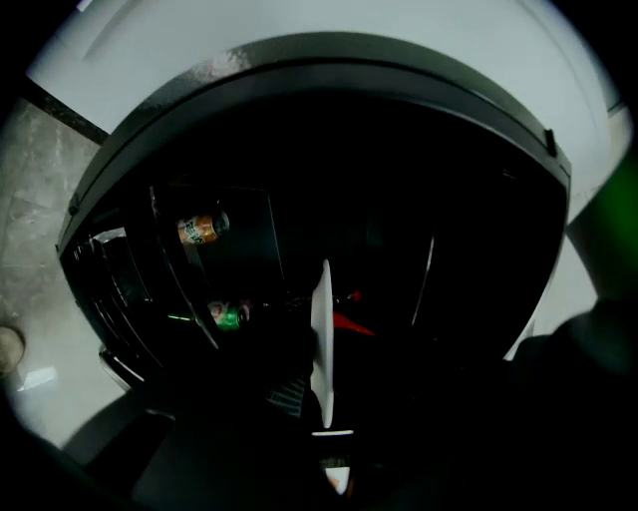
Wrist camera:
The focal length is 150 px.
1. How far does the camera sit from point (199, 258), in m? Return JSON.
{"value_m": 0.284}
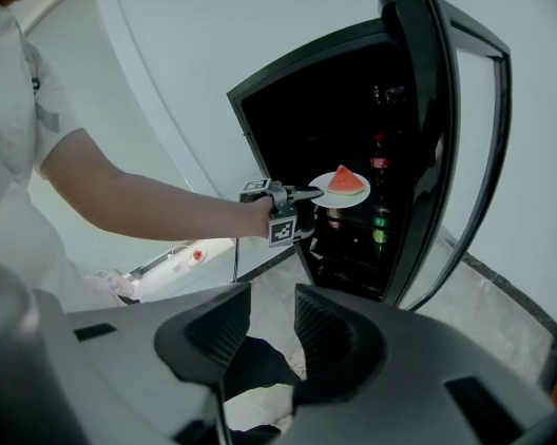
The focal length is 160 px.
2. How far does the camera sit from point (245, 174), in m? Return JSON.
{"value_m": 0.786}
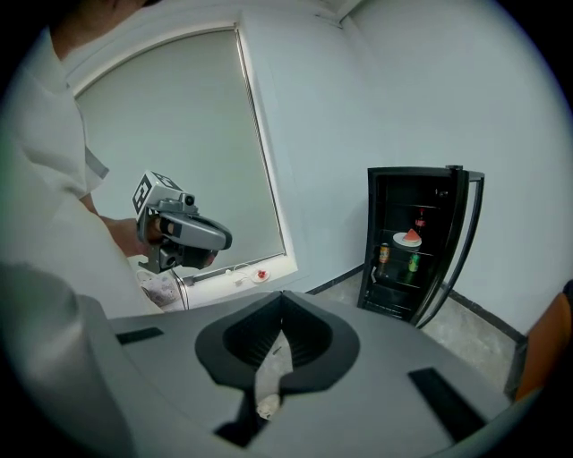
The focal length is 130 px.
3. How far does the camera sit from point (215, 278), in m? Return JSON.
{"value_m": 1.093}
